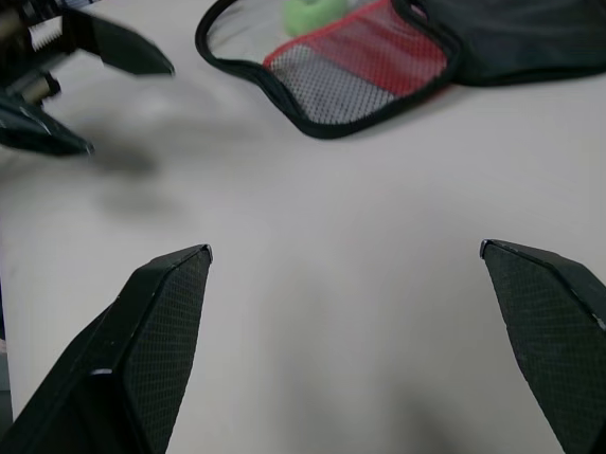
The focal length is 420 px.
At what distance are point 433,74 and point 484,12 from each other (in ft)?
0.327

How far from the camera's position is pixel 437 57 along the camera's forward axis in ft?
0.882

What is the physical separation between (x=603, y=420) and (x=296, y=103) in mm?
237

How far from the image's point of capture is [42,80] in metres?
0.225

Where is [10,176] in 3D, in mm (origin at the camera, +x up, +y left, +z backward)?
(38, 216, -301)

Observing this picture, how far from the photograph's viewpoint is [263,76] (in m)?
0.288

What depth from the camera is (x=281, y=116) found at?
28.2 centimetres

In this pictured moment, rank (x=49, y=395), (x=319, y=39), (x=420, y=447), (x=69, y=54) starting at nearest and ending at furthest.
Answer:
(x=49, y=395)
(x=420, y=447)
(x=69, y=54)
(x=319, y=39)

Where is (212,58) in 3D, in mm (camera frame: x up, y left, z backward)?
(140, 75, -339)

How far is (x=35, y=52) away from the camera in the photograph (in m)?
0.217

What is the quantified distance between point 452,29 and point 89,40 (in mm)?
241

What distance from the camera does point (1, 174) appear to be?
0.305 metres

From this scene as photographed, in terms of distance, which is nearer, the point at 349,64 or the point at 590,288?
the point at 590,288

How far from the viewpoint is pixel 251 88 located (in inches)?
12.38

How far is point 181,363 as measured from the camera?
0.268 feet

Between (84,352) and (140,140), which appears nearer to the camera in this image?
(84,352)

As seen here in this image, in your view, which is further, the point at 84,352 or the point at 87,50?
the point at 87,50

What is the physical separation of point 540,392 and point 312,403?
0.279ft

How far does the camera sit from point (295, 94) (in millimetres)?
275

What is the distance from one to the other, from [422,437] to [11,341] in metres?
0.195

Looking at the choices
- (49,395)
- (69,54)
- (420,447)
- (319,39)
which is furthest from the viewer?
(319,39)

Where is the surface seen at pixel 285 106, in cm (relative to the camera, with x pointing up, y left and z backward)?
(7.7, 1.1, -26.1)

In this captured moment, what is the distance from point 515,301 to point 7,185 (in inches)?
13.09
